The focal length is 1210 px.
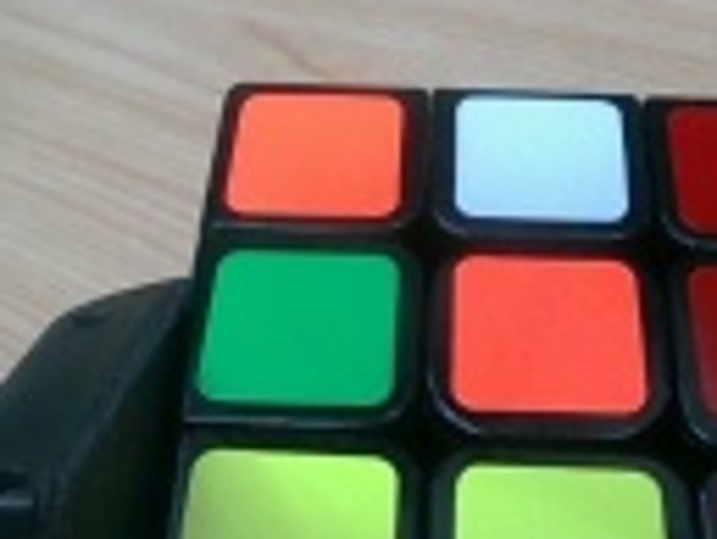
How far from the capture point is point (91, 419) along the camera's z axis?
75 millimetres

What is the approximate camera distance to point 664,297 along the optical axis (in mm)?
93

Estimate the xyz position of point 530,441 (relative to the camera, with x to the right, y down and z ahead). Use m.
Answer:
(0.012, 0.012, 0.085)

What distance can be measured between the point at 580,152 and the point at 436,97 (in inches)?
0.60

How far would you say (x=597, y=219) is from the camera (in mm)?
97

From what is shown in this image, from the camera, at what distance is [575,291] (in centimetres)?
9.3

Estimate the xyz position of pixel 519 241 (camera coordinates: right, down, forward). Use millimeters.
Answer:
(13, -2, 96)

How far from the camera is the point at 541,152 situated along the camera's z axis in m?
0.10

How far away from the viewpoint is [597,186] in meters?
0.10

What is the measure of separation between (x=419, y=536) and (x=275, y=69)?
146 mm

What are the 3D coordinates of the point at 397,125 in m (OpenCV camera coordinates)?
(0.004, -0.013, 0.107)

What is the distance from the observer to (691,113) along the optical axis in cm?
10.6

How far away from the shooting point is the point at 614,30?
0.20 metres

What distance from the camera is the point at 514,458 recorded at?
0.08 meters

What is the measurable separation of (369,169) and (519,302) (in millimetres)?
18

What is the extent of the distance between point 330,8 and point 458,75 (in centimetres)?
3.3

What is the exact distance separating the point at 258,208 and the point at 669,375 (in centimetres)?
3.5
